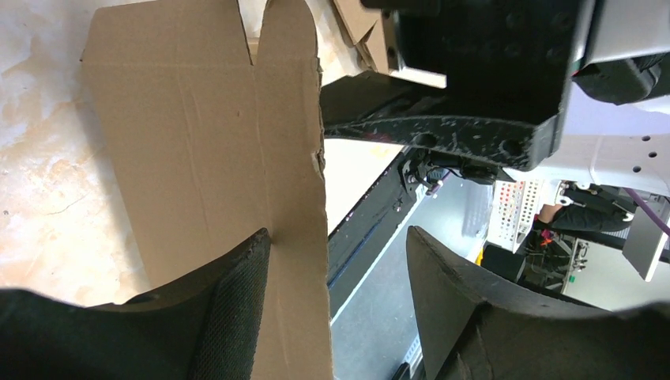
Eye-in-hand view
[INFO] the surface at x=173, y=313 depth estimate: 0.06 m
[INFO] measured depth of the surface at x=39, y=112: 0.20 m
[INFO] depth reading for the surface at x=98, y=330: 0.05 m
[INFO] distance from the surface at x=39, y=112 to the surface at x=173, y=313: 0.22 m
[INFO] real distance the surface at x=195, y=188 to the surface at x=483, y=281: 0.14 m
